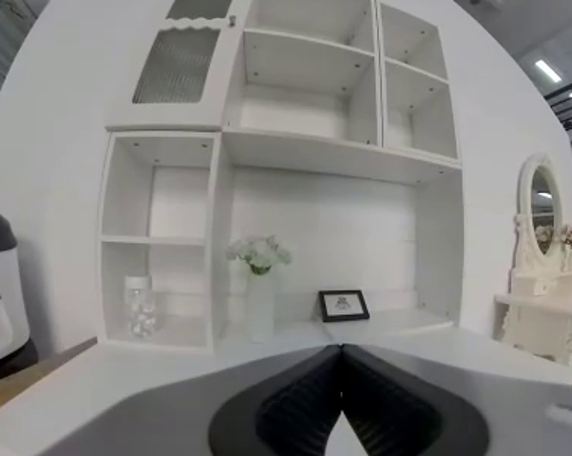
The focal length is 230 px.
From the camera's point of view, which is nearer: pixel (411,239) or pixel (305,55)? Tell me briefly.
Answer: I'd say pixel (305,55).
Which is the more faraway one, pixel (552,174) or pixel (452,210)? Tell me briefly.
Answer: Pixel (552,174), by depth.
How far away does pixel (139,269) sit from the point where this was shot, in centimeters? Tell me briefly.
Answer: Somewhere near 66.3 cm.
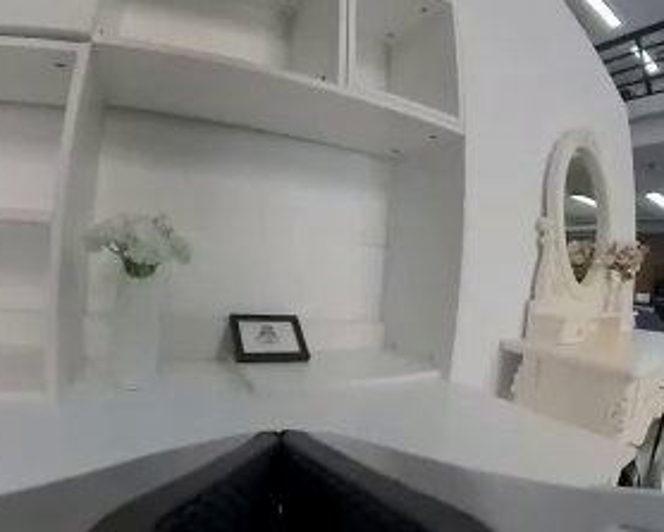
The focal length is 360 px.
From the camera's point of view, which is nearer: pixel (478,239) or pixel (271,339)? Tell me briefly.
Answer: I'd say pixel (271,339).
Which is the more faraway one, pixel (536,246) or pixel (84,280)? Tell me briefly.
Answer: Pixel (536,246), by depth.
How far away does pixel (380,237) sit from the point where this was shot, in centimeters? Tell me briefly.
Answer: Somewhere near 91.7 cm.
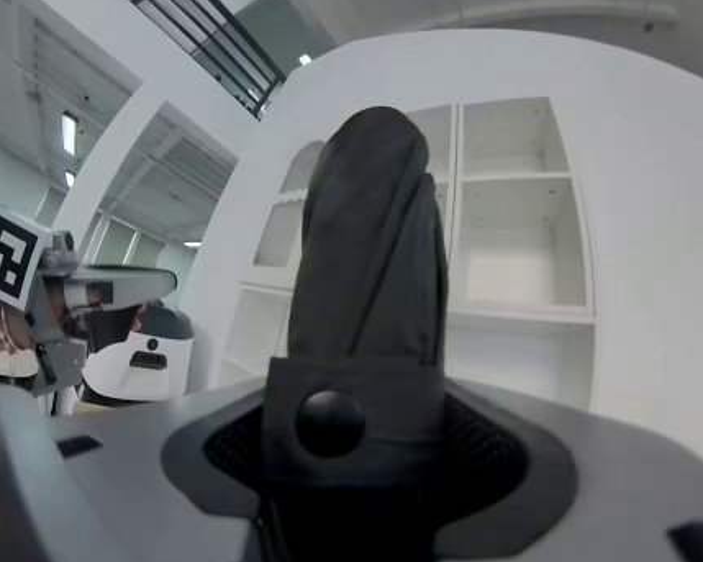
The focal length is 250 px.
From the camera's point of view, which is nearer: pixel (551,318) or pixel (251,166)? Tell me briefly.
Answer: I'd say pixel (551,318).
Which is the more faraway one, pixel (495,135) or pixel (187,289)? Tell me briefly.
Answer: Pixel (187,289), by depth.
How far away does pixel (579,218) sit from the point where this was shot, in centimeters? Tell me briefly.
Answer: Somewhere near 37.1 cm.
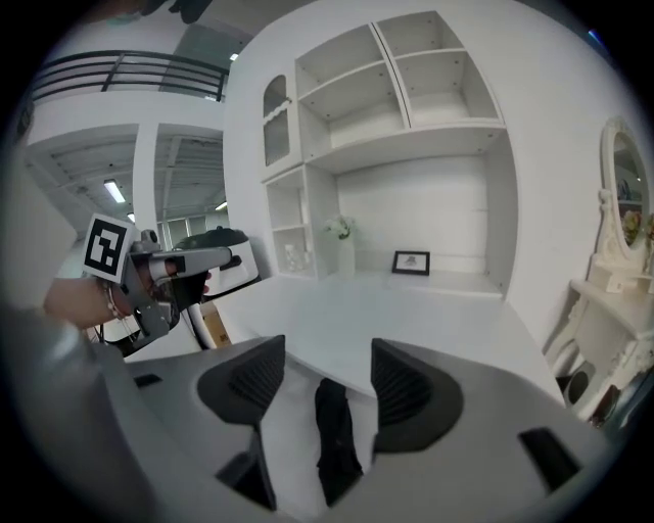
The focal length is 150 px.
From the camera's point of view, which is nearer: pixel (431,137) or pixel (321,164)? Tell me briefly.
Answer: I'd say pixel (431,137).
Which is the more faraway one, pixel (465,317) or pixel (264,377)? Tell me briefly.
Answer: Pixel (465,317), by depth.
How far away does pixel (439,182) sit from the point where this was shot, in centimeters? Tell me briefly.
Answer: Somewhere near 51.0 cm.
